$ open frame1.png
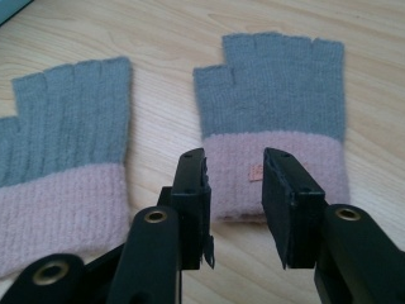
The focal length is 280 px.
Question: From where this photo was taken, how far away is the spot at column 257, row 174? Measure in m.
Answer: 0.168 m.

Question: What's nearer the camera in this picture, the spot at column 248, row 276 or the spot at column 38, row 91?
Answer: The spot at column 248, row 276.

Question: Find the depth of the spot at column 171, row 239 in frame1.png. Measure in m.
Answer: 0.063 m.

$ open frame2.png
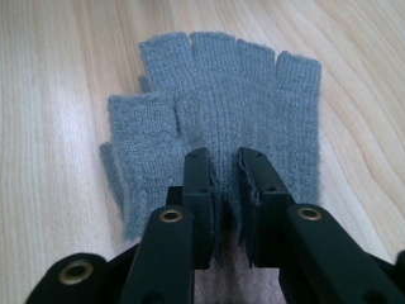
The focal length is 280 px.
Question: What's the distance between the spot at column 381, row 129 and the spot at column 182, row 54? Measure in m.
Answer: 0.128 m.

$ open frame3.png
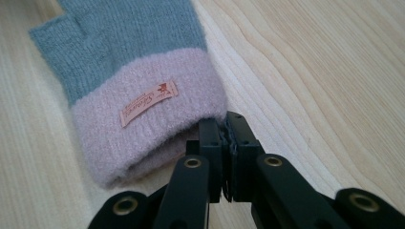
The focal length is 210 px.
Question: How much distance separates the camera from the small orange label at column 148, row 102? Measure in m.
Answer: 0.097 m.

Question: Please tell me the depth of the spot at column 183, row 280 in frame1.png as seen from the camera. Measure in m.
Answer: 0.147 m.

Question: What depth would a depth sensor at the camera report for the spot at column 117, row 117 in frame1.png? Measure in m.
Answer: 0.201 m.

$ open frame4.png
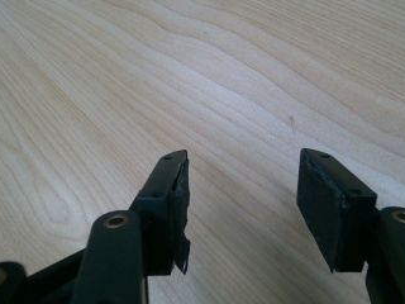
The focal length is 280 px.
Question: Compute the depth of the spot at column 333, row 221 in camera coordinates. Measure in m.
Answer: 0.070 m.

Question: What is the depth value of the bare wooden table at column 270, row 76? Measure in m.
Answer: 0.142 m.

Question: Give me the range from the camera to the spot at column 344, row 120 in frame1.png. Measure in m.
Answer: 0.187 m.

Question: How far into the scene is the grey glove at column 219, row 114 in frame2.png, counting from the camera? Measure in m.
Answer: 0.113 m.

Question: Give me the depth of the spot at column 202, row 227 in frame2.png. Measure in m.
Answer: 0.075 m.

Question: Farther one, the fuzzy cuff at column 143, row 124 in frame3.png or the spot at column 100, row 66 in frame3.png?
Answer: The spot at column 100, row 66 in frame3.png.

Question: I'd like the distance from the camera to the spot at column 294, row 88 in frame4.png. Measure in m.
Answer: 0.137 m.

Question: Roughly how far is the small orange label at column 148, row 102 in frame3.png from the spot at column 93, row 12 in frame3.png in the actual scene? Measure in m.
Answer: 0.097 m.

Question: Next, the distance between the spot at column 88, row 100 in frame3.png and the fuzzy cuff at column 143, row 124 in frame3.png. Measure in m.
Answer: 0.043 m.

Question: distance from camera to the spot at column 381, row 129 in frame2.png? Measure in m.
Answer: 0.167 m.

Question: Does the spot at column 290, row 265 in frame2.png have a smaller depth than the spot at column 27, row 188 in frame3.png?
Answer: Yes.

